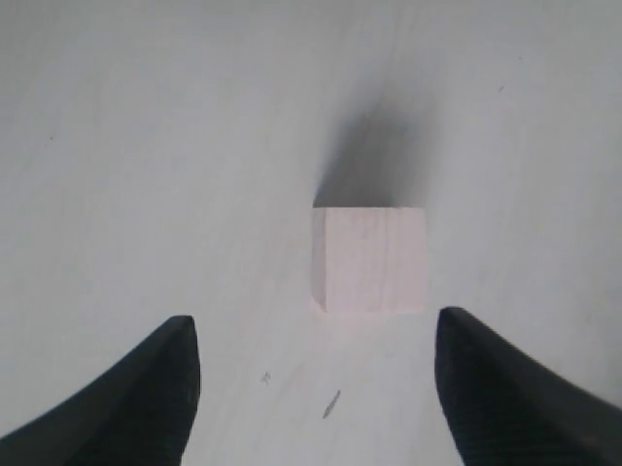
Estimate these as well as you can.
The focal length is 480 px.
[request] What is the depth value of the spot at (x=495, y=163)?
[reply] around 22.8 cm
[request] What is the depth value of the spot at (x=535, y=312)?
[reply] around 23.0 cm
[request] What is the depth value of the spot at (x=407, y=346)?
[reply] around 22.1 cm
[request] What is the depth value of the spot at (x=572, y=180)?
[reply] around 23.4 cm
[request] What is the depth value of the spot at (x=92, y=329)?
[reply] around 20.3 cm
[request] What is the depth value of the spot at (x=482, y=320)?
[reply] around 22.7 cm
